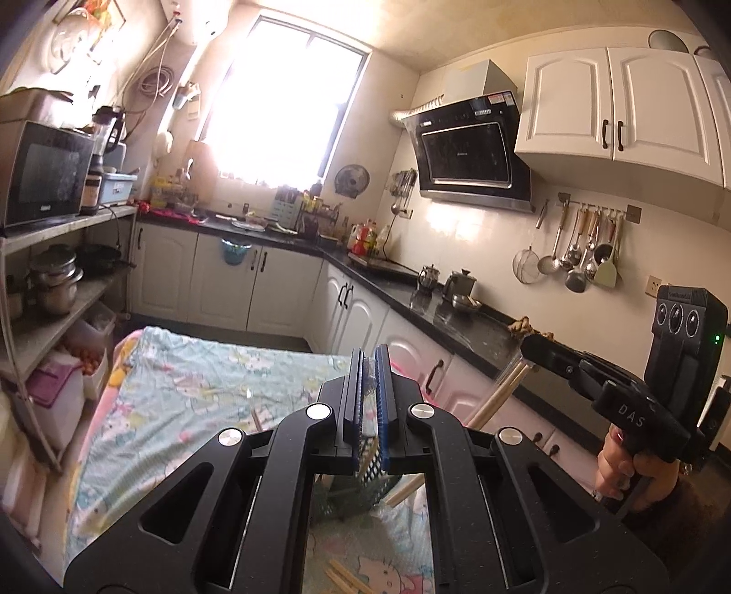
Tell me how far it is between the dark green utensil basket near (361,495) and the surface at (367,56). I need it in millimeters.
Straight line: 3007mm.

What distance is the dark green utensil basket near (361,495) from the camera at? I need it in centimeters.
About 30.7cm from the camera.

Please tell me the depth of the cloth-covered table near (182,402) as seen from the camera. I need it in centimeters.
I'd say 42.8cm.

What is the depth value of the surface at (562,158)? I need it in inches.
I'd estimate 30.8in.

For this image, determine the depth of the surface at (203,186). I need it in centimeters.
Close to 174.5cm.

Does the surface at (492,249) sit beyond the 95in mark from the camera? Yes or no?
no

